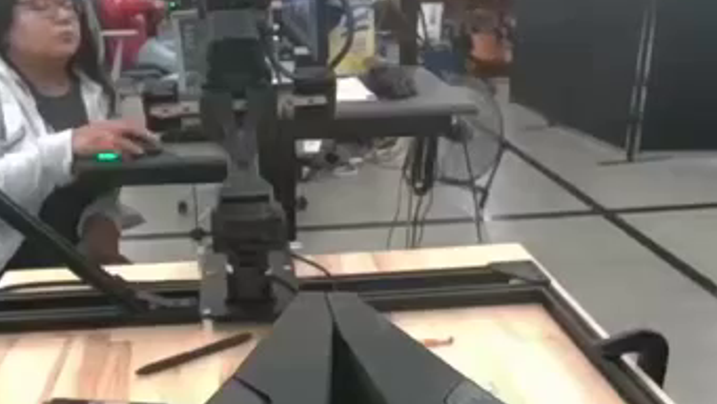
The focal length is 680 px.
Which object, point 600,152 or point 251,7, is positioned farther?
point 600,152

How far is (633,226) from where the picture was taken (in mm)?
3434

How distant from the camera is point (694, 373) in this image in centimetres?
236.9

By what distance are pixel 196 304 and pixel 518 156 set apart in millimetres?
3809

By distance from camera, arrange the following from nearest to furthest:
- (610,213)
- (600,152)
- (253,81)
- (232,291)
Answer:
(253,81) < (232,291) < (610,213) < (600,152)

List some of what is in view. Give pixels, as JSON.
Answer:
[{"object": "person", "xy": [38, 83]}]

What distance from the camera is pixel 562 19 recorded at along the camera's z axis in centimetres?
475.1

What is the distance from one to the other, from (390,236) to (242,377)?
124.40 inches

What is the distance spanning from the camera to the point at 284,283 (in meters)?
0.839

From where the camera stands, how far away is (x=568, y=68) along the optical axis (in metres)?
4.775

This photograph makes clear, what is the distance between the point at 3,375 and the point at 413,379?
766mm

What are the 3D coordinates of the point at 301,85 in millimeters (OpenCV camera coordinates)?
(-56, -112, 653)

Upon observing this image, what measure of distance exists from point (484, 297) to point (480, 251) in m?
0.135

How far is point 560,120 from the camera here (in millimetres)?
4924

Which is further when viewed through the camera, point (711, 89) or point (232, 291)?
point (711, 89)

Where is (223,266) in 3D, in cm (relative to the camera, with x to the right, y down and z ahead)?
(-17.4, 8.3, 86.0)

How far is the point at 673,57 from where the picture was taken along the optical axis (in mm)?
4131

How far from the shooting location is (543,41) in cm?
498.2
